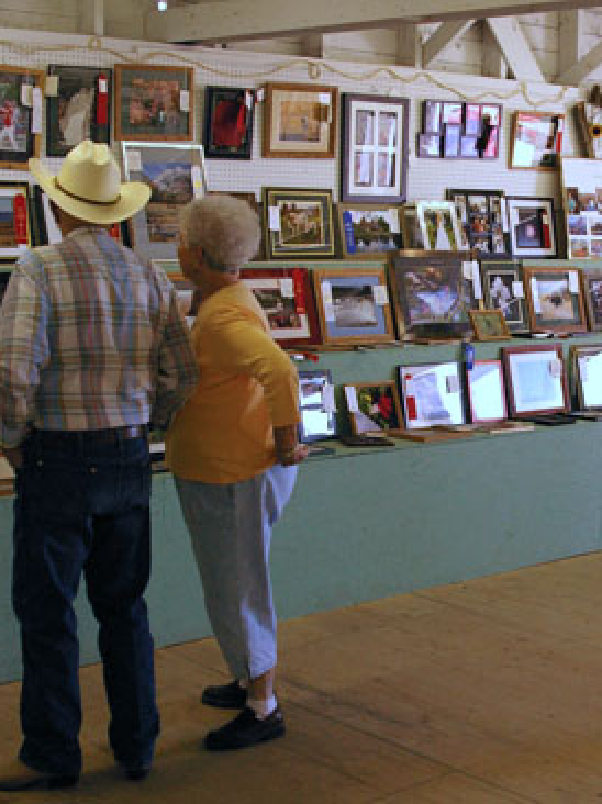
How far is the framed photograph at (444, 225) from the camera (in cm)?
677.0
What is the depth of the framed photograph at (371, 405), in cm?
603.1
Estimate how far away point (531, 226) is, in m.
7.383
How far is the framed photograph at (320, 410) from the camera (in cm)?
579.7
